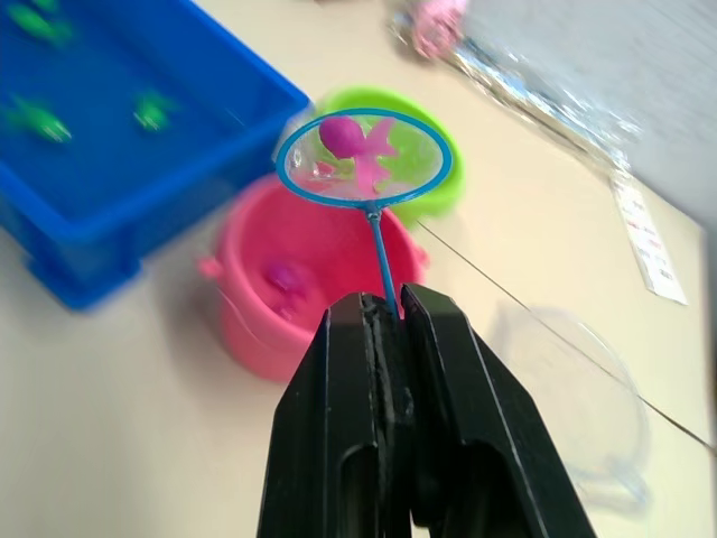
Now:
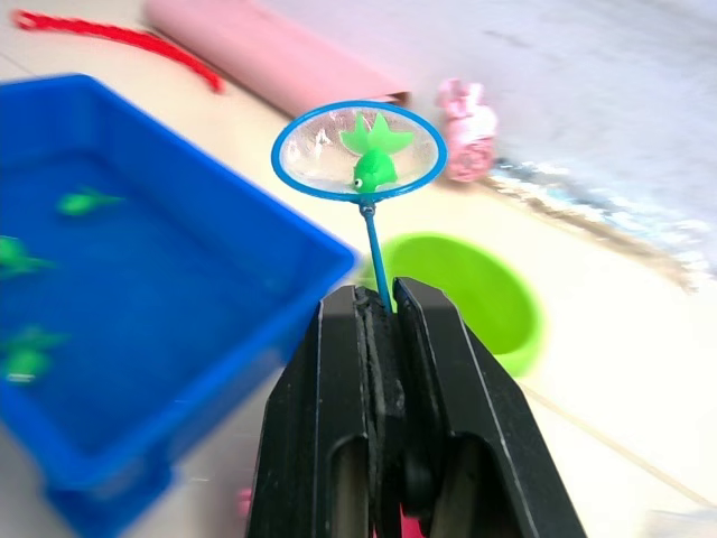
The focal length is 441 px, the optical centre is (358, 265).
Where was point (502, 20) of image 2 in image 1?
out of view
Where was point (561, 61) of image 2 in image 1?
out of view
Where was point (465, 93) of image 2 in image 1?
out of view
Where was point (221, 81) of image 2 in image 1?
out of view
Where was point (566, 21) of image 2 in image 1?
out of view
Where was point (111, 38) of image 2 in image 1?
out of view
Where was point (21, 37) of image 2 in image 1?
out of view
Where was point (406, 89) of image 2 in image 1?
out of view
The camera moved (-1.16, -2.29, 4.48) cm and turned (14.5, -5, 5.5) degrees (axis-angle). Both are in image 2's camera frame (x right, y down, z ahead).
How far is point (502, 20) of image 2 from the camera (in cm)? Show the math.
Same point in image 1: out of view, so can't triangulate
Estimated depth: about 53.2 cm
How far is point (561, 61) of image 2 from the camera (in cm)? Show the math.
Same point in image 1: out of view, so can't triangulate
Estimated depth: about 52.2 cm
